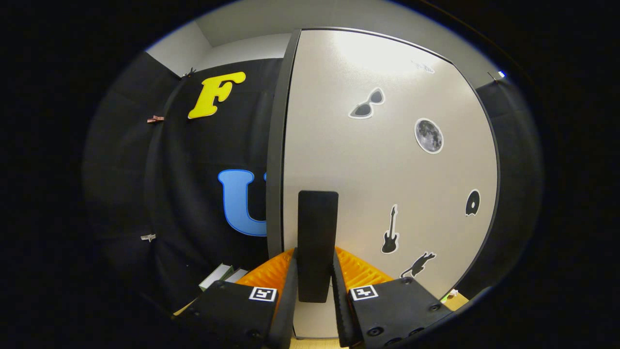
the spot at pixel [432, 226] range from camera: 5.8 inches
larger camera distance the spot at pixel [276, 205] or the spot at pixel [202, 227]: the spot at pixel [202, 227]
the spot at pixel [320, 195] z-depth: 4.5 inches
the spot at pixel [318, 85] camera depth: 5.8 inches
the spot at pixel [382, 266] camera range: 5.9 inches
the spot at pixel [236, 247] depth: 23.6 inches
